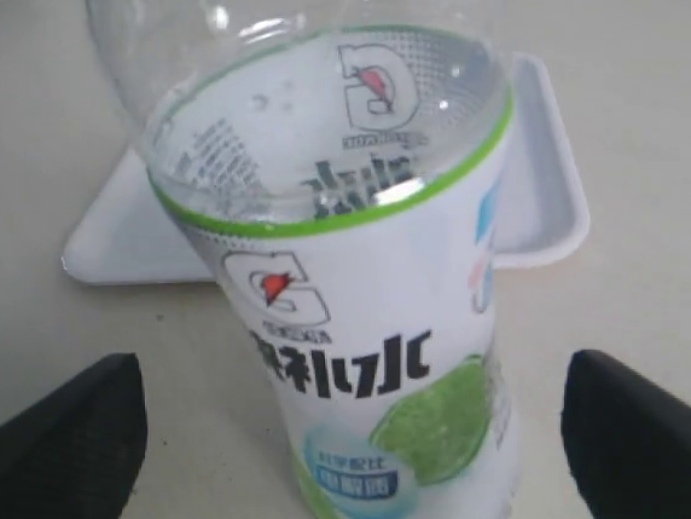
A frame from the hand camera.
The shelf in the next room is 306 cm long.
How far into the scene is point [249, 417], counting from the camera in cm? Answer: 25.9 centimeters
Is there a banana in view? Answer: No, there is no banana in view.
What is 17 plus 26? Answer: It's 43.
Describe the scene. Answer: A clear plastic bottle with a white label and green trim stands on a pale surface, with a white tray behind it. The label has Chinese characters, a logo with a red bolt and a picture of a lime. Two dark gripper fingers reach in from the left and right edges.
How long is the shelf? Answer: 306 cm
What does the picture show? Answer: A drink bottle with a white and green label stands between two dark gripper fingers, in front of a white tray.
